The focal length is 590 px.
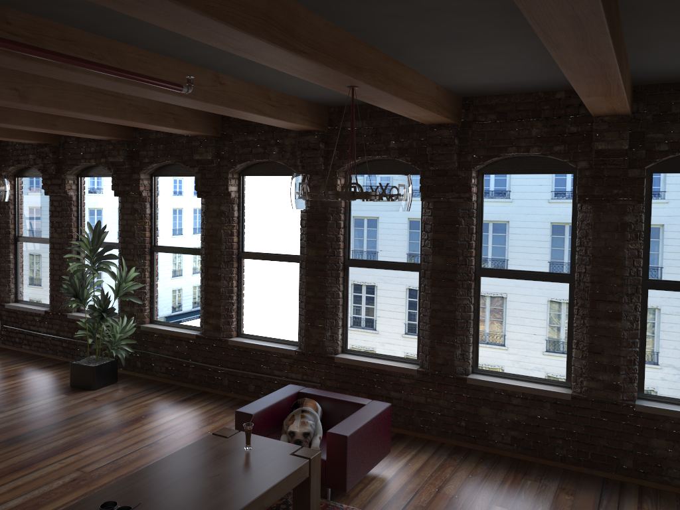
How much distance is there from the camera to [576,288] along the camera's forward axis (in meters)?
5.32

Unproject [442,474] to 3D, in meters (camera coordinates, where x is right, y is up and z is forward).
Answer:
(0.90, -2.16, 5.15)

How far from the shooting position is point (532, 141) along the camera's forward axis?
5.34 metres

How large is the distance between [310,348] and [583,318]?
2878mm

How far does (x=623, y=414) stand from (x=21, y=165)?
8.57m

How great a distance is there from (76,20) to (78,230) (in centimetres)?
578

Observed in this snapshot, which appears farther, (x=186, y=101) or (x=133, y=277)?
(x=133, y=277)

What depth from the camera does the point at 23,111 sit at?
6371 mm

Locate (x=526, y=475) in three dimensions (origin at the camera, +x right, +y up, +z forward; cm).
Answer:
(164, -217, 517)

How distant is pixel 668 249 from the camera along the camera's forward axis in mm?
5059

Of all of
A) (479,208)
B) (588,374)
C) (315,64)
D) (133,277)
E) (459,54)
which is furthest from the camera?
(133,277)

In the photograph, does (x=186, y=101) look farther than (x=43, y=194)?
No

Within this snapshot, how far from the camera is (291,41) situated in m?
3.00

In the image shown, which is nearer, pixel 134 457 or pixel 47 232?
pixel 134 457

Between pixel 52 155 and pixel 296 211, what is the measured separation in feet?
13.0

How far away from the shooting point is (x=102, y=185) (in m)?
8.36

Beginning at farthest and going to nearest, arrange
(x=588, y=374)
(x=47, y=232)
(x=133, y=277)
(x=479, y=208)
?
1. (x=47, y=232)
2. (x=133, y=277)
3. (x=479, y=208)
4. (x=588, y=374)

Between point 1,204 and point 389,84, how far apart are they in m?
7.61

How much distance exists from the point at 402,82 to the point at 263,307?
3.69 metres

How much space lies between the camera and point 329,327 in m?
6.48

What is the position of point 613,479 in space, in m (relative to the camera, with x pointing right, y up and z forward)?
(2.37, -2.18, 5.11)

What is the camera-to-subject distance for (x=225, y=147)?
7000 millimetres

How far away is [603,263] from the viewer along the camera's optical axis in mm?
5124
